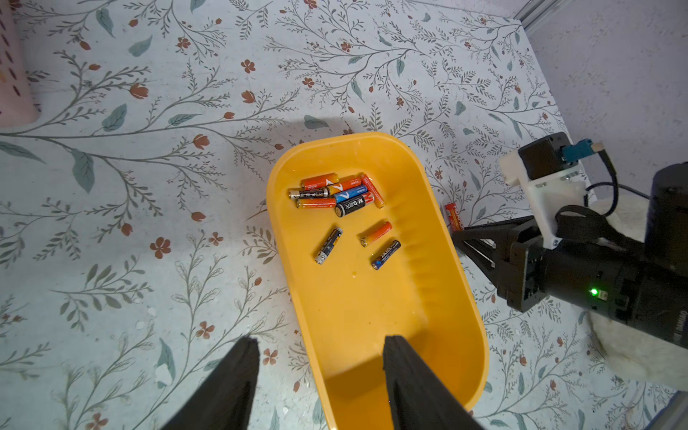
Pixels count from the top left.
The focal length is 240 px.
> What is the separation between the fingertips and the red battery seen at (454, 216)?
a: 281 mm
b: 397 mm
a
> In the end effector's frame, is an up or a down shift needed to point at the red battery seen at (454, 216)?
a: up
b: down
b
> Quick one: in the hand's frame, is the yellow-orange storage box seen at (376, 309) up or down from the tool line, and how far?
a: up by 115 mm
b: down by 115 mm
b
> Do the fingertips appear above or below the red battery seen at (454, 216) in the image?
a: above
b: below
b
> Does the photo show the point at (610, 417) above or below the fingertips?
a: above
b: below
b
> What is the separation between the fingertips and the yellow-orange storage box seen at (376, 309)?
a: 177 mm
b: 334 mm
a
